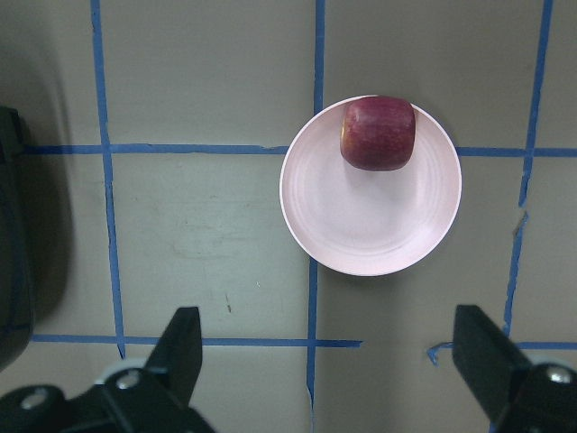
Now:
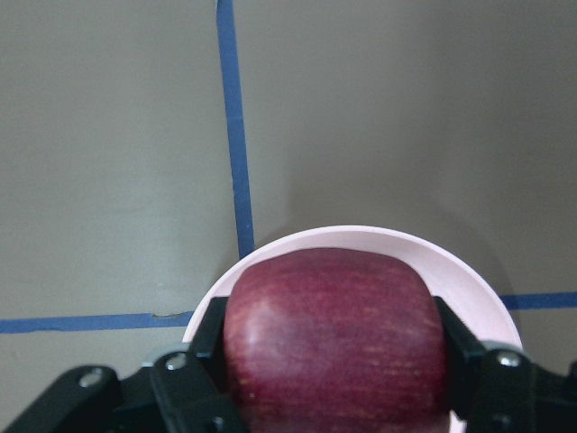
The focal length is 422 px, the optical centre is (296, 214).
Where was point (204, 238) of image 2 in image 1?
[295, 103]
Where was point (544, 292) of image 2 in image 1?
[475, 146]
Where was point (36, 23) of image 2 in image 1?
out of view
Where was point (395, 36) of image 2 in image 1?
out of view
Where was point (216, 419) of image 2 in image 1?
on the gripper
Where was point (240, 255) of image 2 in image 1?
[314, 113]
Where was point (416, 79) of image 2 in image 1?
[417, 24]
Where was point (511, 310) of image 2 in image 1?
[457, 155]
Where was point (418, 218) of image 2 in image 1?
[412, 100]
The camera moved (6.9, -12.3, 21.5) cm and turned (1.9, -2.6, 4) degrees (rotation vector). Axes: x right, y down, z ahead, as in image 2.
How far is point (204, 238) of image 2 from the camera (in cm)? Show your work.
Match in image 1: (295, 103)
Lens distortion: small
With the camera's turn undone = (295, 103) rotated by (-1.9, 2.6, -4) degrees = (307, 117)
Disparity in y = 117 - 238 = -121 px
Pixels from centre = 117 - 214 = -97 px
Depth = (focal length * move down - pixels from centre * move ahead) / disparity = (422 * (-12.3) - (-97) * 21.5) / (-121) = (-5190.6 - (-2085.5)) / (-121) = -3105.1 / (-121) = 25.7 cm
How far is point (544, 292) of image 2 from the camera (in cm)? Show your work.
Match in image 1: (475, 146)
Lens distortion: small
With the camera's turn undone = (475, 146) rotated by (-1.9, 2.6, -4) degrees = (492, 146)
Disparity in y = 146 - 292 = -146 px
Pixels from centre = 146 - 214 = -68 px
Depth = (focal length * move down - pixels from centre * move ahead) / disparity = (422 * (-12.3) - (-68) * 21.5) / (-146) = (-5190.6 - (-1462)) / (-146) = -3728.6 / (-146) = 25.5 cm
